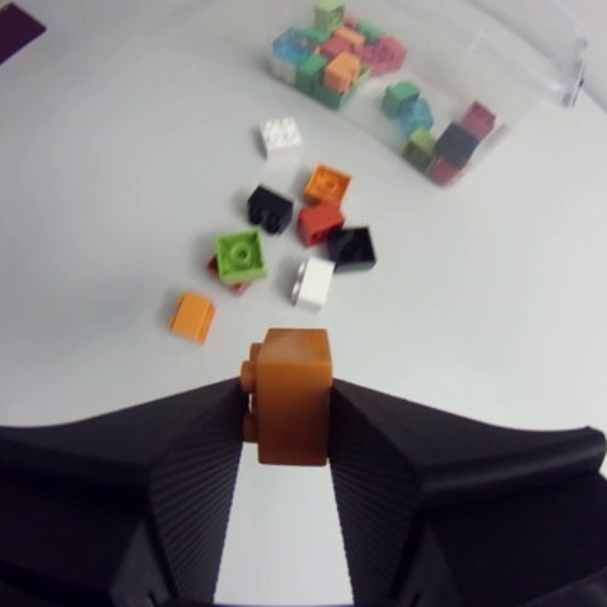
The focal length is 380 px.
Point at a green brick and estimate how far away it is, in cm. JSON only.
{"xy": [240, 255], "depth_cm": 27.3}
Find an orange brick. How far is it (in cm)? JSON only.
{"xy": [191, 322], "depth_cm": 25.9}
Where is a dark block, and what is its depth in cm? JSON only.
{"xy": [268, 208], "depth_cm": 29.0}
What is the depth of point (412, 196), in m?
0.337
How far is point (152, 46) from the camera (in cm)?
38.8
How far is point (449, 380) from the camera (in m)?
0.288
